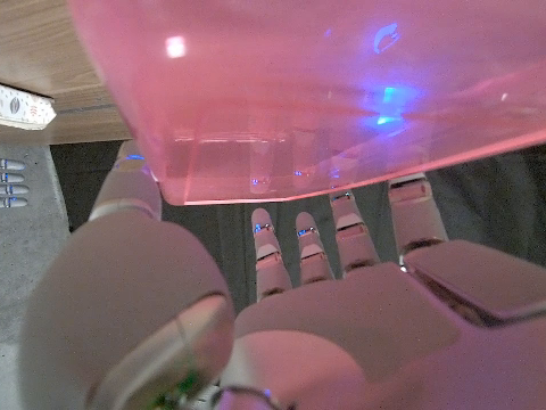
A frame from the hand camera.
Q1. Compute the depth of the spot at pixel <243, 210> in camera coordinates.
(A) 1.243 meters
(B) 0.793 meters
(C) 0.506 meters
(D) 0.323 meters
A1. B

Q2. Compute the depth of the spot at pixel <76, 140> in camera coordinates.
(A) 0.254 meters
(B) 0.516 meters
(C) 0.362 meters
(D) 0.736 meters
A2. D

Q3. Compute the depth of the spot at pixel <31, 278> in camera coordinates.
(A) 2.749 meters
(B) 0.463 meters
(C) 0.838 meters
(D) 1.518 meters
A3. C

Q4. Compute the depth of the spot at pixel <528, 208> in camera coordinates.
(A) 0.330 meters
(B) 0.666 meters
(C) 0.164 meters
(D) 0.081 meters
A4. B

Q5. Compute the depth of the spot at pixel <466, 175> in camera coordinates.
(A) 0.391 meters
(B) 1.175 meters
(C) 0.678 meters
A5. C

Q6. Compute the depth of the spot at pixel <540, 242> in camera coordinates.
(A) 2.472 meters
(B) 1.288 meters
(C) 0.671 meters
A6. C

